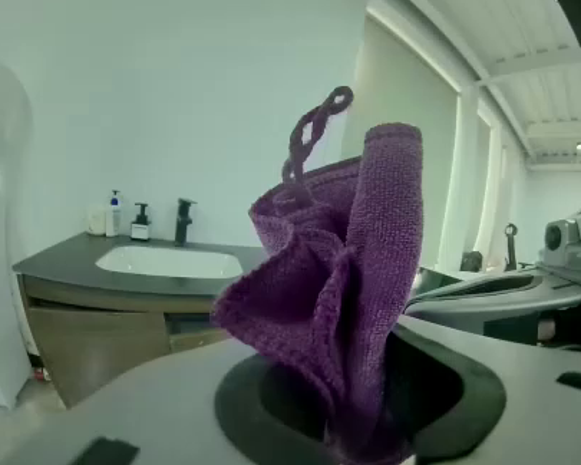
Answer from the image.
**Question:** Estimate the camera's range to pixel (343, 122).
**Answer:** About 111.5 centimetres.

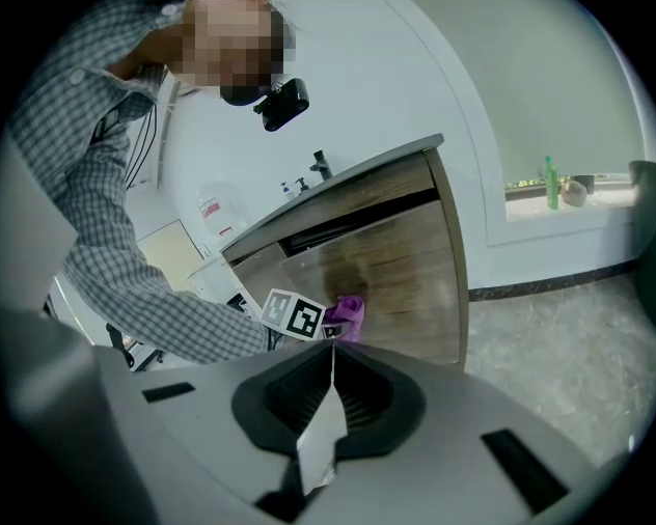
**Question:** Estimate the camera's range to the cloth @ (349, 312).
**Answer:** About 34.2 centimetres.

